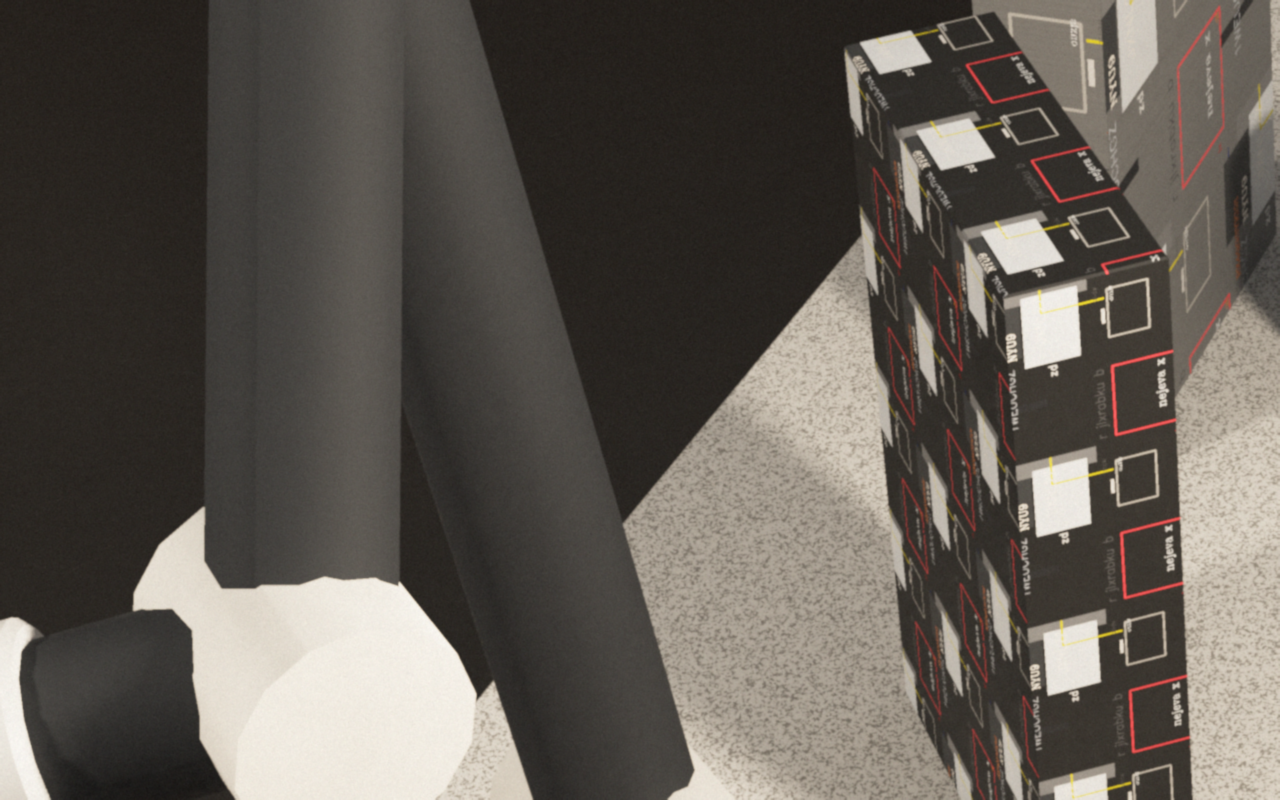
**Question:** How far into the scene is the box located at column 1021, row 426, counting from the camera?
**Answer:** 1.33 m

**Question:** Give the depth of point column 1276, row 152 relative to the camera.
**Answer:** 1.90 m

**Question:** Please tell me the depth of point column 665, row 332 as seen from the camera.
**Answer:** 2.98 m

**Question:** Point column 188, row 175 is less than 5 m from camera, true? Write 1 for yes and 0 for no.
**Answer:** 1

**Question:** am i right that point column 42, row 253 is further from camera than point column 903, row 658
Write 1 for yes and 0 for no.
**Answer:** 1

**Question:** Can you estimate how far the box located at column 1021, row 426 is from point column 903, row 658?
**Answer:** 0.28 m

**Question:** Please give distance of point column 188, row 175 from point column 42, row 253.
**Answer:** 0.14 m

